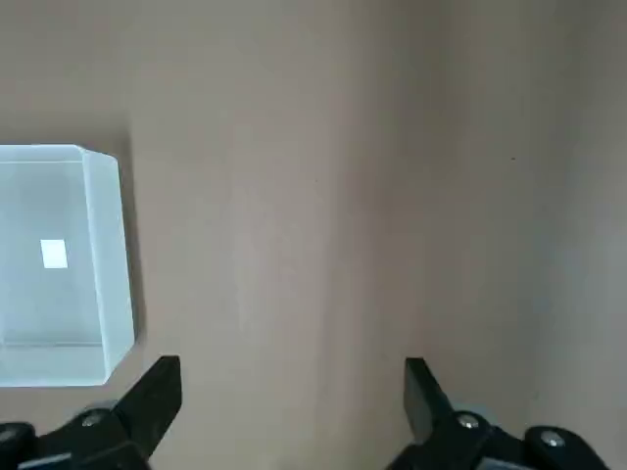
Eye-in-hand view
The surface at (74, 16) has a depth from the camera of 0.533 meters.
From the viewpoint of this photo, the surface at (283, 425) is 0.630 meters away.
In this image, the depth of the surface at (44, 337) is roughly 0.598 meters.
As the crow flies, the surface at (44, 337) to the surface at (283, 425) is 0.409 meters.
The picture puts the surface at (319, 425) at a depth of 0.631 meters.
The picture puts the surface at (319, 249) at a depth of 0.587 meters.
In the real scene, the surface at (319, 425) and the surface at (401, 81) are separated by 0.559 meters, point to point.
